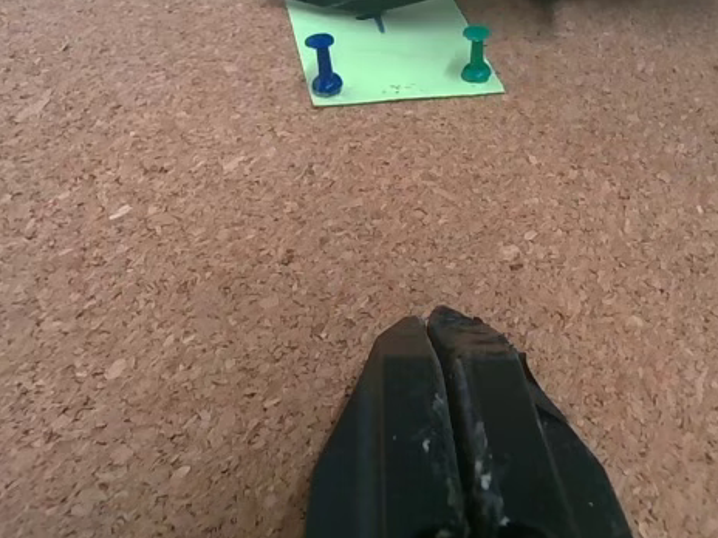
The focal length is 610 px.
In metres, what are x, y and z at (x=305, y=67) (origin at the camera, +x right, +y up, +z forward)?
(-0.013, 0.051, 0.156)

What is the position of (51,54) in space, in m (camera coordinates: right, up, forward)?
(-0.076, 0.053, 0.155)

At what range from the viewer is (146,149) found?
5.29 inches

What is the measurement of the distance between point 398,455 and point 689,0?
19.7 centimetres

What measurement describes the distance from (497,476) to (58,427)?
69 millimetres

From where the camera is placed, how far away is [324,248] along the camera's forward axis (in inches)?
4.68

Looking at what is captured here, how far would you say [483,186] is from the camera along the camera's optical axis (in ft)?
0.434

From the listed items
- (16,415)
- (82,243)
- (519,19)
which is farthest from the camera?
(519,19)

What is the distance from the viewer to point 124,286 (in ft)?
0.363

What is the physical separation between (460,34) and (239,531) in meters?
0.141

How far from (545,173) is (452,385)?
77mm

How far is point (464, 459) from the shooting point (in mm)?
63

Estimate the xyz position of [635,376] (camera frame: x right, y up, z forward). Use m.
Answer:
(0.048, -0.019, 0.104)

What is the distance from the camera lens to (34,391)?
0.318 ft

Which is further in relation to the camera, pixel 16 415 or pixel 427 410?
pixel 16 415

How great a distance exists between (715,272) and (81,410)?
4.72 inches

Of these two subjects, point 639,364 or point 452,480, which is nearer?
point 452,480

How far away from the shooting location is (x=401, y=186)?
0.131 metres

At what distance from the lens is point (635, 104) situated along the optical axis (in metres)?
0.156

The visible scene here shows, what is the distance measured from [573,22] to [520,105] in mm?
49

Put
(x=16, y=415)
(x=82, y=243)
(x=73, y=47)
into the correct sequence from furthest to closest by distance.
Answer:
(x=73, y=47), (x=82, y=243), (x=16, y=415)

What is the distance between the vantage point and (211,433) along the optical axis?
0.308 feet
